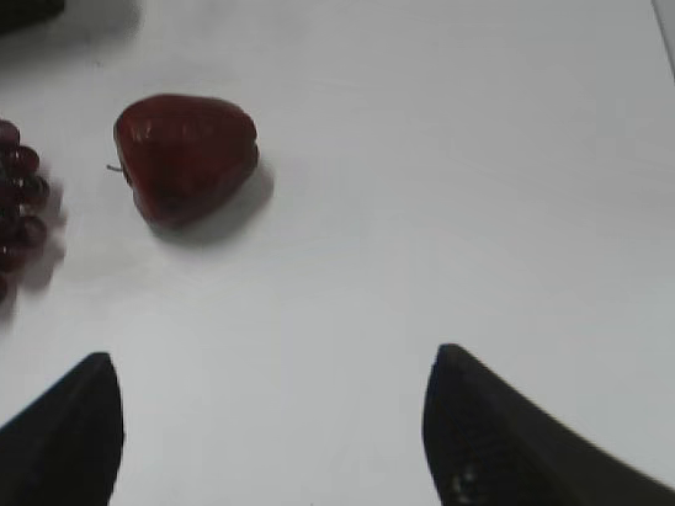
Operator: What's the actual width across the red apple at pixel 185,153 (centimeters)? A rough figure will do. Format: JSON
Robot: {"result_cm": 8}
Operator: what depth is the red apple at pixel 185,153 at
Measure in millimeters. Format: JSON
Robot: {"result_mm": 321}
